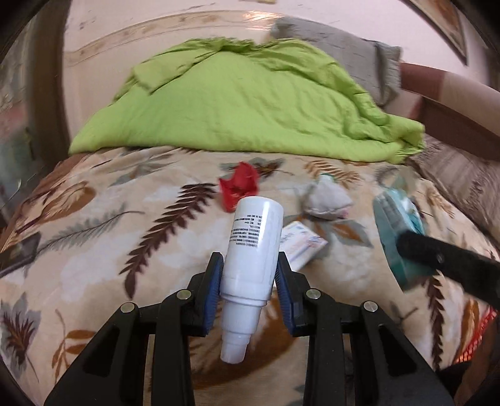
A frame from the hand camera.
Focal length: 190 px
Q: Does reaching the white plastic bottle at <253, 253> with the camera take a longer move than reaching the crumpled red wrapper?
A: no
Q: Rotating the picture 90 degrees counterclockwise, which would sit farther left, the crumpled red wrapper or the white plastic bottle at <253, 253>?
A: the crumpled red wrapper
